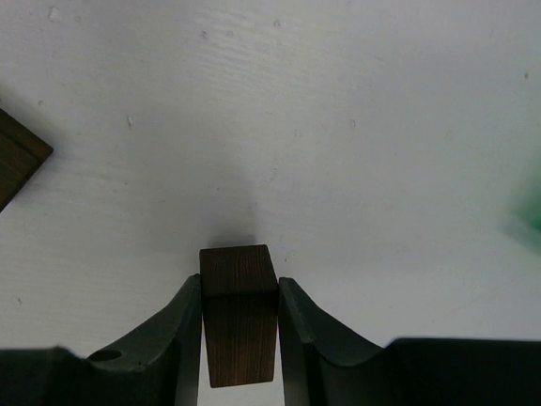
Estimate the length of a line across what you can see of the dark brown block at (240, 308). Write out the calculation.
Real span ≈ 6.1 cm
Opposite edges: (235, 246), (247, 384)
Apparent span = √((247 − 235)² + (384 − 246)²) = 139 px
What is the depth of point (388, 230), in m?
0.181
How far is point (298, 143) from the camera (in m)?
0.150
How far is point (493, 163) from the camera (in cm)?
17.4
